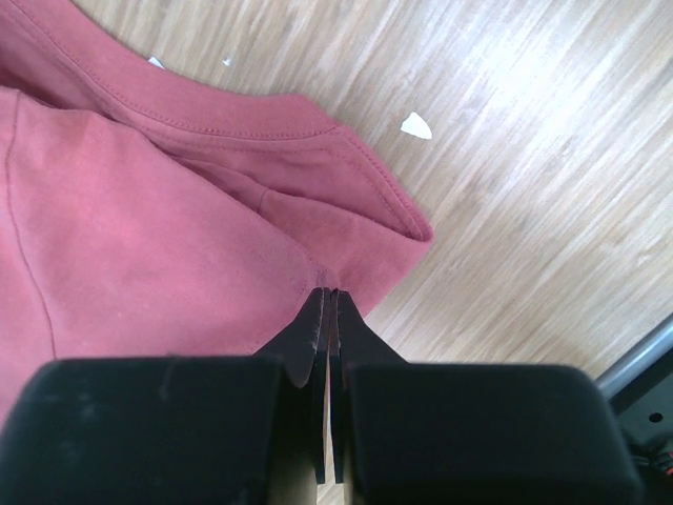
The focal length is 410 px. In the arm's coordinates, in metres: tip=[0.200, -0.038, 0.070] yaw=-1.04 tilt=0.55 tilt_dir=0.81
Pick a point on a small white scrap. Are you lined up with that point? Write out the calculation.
Small white scrap: at (414, 125)
Where the gripper would land: (348, 258)
Error right in the image ≈ 0.027 m
Error up in the image ≈ 0.058 m
Image right, in the arm's axes = (cos(yaw), sin(yaw)) = (cos(-1.04), sin(-1.04)) = (0.506, -0.862)
Image up, in the arm's axes = (-sin(yaw), cos(yaw)) = (0.862, 0.506)
Move = error right × image right + error up × image up = 0.027 × (0.506, -0.862) + 0.058 × (0.862, 0.506) = (0.064, 0.006) m
Goal = tip + move = (0.200, -0.038) + (0.064, 0.006) = (0.264, -0.032) m
Distance to move = √(0.064² + 0.006²) = 0.064 m
Lined up (within 0.02 m)? 0.064 ≥ 0.02, so no
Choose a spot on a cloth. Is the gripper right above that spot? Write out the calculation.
Cloth: at (176, 210)
Where the gripper would land: (348, 258)
Error right in the image ≈ -0.081 m
Error up in the image ≈ 0.021 m
Image right, in the arm's axes = (cos(yaw), sin(yaw)) = (cos(-1.04), sin(-1.04)) = (0.506, -0.862)
Image up, in the arm's axes = (-sin(yaw), cos(yaw)) = (0.862, 0.506)
Move = error right × image right + error up × image up = -0.081 × (0.506, -0.862) + 0.021 × (0.862, 0.506) = (-0.023, 0.080) m
Goal = tip + move = (0.200, -0.038) + (-0.023, 0.080) = (0.177, 0.042) m
Distance to move = √((-0.023)² + 0.080²) = 0.083 m
Lined up (within 0.02 m)? 0.083 ≥ 0.02, so no
